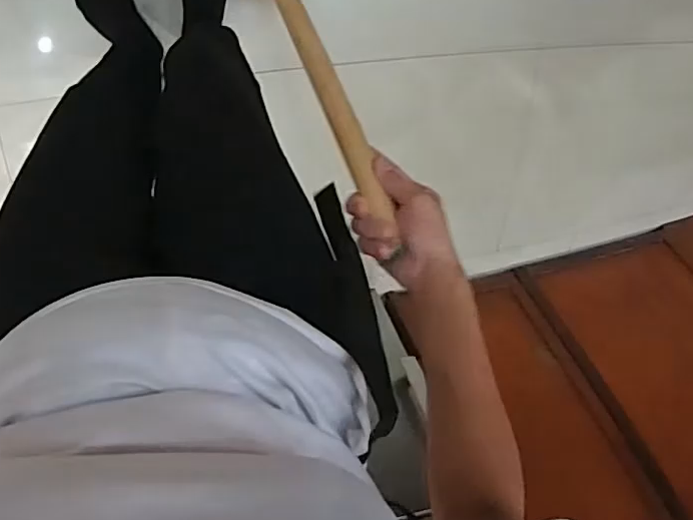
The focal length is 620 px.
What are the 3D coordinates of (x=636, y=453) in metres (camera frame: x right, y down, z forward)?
(0.662, 0.442, 1.217)

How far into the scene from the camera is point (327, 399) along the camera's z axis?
1.325 feet

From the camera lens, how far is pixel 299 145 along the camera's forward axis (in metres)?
0.65

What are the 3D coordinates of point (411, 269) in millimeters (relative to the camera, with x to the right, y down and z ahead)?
(54, 9, 504)

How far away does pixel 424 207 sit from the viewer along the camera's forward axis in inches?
19.87

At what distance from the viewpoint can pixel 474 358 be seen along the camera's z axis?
47.1 centimetres

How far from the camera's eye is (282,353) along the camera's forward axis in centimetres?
38.5

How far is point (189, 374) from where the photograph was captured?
0.34m

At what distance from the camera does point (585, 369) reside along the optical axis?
1.37 metres

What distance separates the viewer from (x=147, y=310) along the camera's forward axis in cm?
35.4

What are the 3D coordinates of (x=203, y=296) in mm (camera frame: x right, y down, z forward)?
(-89, 23, 377)

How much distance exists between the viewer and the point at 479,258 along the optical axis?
1658 mm
